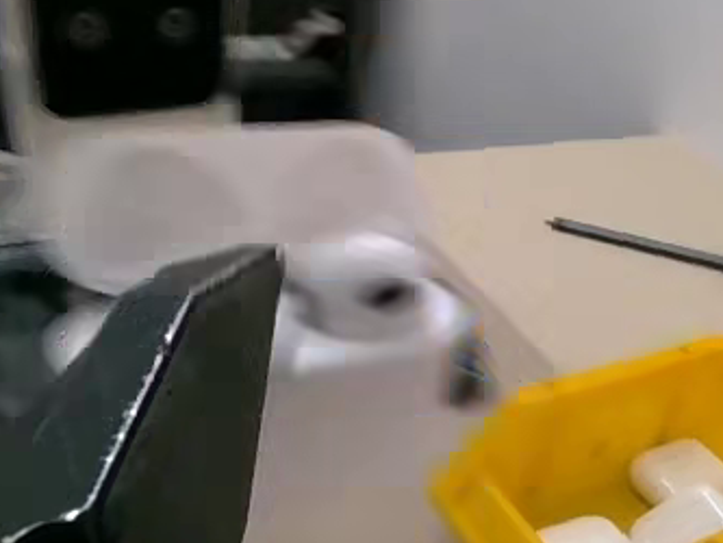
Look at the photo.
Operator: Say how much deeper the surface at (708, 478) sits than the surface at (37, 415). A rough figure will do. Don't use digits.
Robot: three hundred forty-five millimetres
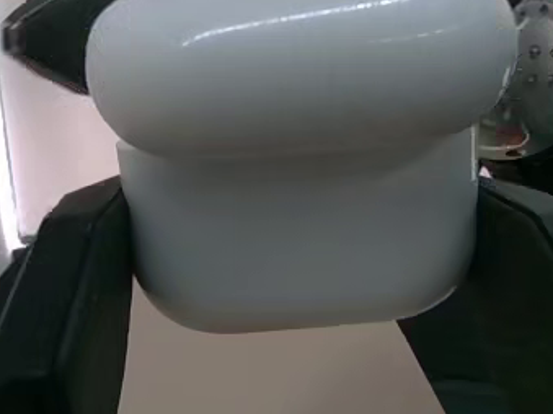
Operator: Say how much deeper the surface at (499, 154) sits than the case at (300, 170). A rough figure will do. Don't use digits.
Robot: two hundred nine millimetres
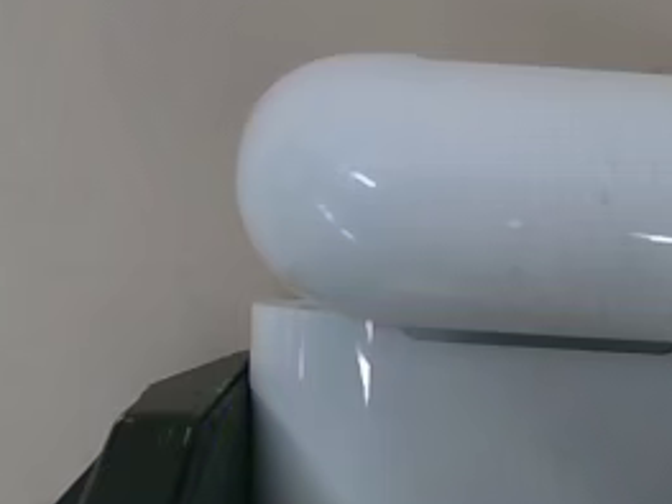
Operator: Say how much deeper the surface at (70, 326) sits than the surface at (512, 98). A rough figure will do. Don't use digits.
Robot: twenty-nine millimetres
